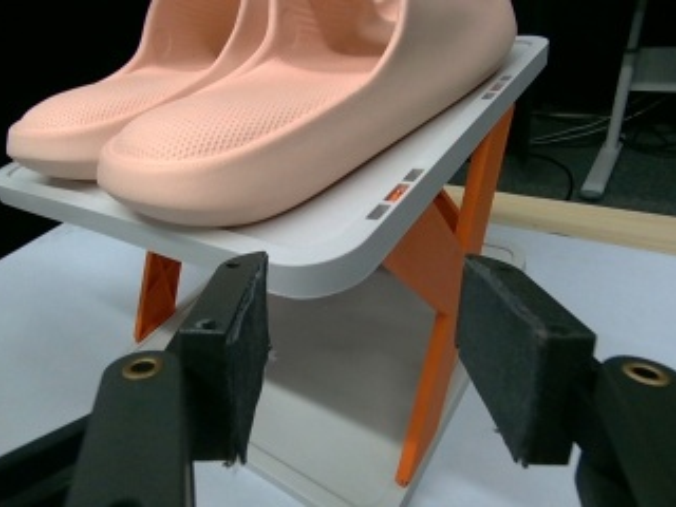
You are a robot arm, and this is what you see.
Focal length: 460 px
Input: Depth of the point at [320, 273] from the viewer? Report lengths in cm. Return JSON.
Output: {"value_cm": 13}
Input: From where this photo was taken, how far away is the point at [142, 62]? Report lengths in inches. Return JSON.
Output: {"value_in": 11}
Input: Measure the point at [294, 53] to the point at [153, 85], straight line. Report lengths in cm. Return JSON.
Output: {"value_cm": 8}
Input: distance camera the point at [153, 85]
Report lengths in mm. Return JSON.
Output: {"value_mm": 233}
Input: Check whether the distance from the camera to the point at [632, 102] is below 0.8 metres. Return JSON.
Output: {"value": false}
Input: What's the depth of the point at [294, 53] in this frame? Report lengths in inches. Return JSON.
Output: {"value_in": 9}
